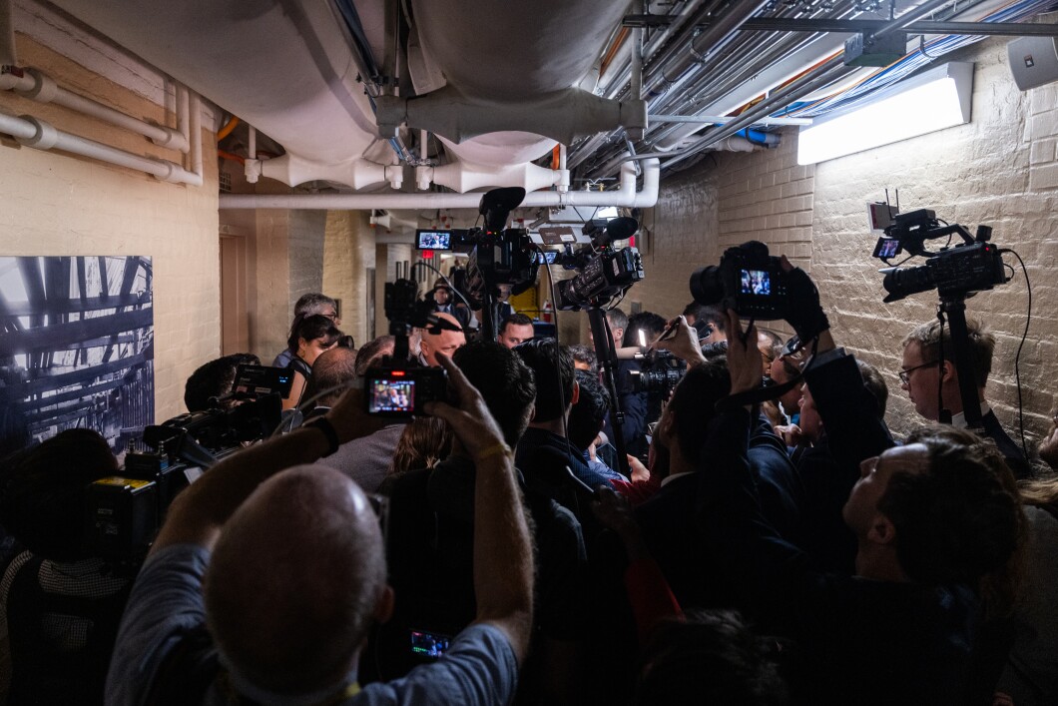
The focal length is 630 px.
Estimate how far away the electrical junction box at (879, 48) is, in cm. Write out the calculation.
Endpoints: (843, 51), (906, 48)
Real size ≈ 21.6 cm
Apparent size = √((906 - 843)² + (51 - 48)²) = 63 px
Depth = focal length · real size / apparent size = 630 · 21.6 / 63 = 216.0 cm
